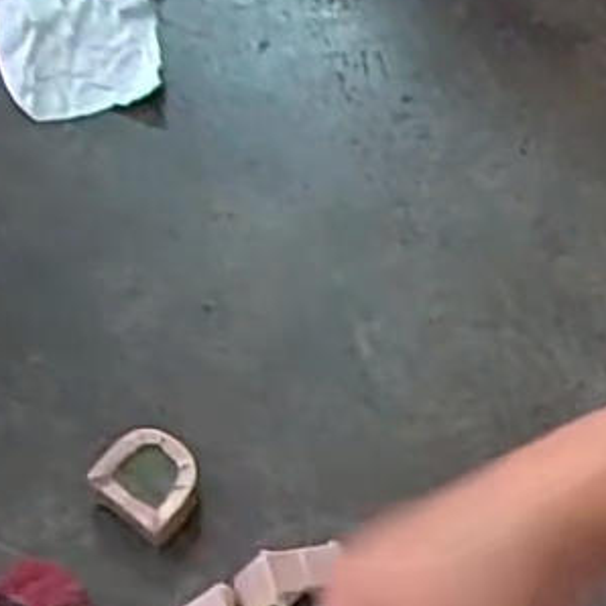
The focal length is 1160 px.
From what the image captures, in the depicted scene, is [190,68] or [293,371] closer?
[293,371]

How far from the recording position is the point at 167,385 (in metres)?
0.61

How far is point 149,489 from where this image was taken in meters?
0.57

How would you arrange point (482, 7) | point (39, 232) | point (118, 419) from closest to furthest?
point (118, 419) → point (39, 232) → point (482, 7)

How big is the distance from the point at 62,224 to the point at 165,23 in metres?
0.15

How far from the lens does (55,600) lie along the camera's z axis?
1.674 ft

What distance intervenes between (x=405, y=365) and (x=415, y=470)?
6.1 cm

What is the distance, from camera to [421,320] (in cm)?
63.1

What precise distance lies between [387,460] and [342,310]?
0.09 meters

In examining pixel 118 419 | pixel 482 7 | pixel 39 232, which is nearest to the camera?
pixel 118 419

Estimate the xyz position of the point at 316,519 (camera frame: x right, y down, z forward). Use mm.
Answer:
(7, 109, 581)

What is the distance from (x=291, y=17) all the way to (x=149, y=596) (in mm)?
376

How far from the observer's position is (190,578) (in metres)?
0.57

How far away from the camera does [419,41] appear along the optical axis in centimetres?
71.8

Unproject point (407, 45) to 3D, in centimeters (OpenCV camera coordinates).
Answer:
(6.5, -15.9, 71.8)

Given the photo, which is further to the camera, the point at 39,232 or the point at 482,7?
the point at 482,7

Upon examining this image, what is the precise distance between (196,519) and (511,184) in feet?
0.88

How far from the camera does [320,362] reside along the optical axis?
622 mm

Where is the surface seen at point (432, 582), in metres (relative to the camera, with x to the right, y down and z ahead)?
(0.037, 0.080, 0.326)

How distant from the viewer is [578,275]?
0.64m

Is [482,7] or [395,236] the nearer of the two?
[395,236]

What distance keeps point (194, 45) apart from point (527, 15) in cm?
21.0

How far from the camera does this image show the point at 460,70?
0.71 meters
